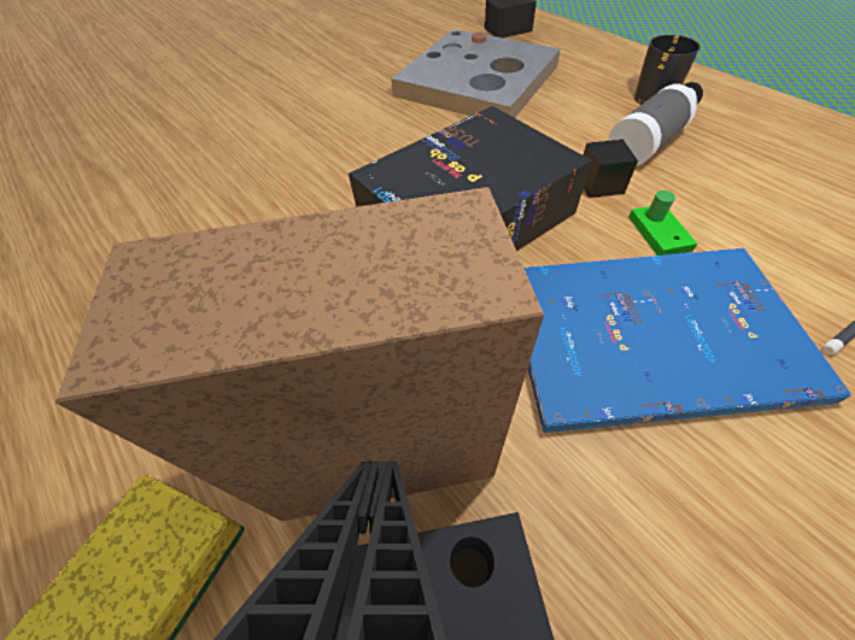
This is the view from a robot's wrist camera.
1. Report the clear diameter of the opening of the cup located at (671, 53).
About 2 inches.
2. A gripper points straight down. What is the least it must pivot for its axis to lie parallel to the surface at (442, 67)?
About 90 degrees.
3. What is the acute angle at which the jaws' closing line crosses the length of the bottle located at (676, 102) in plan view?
About 46 degrees.
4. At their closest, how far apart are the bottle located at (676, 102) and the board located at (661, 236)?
About 3 inches.
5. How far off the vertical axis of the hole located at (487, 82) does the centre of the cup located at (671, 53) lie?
About 9 inches.
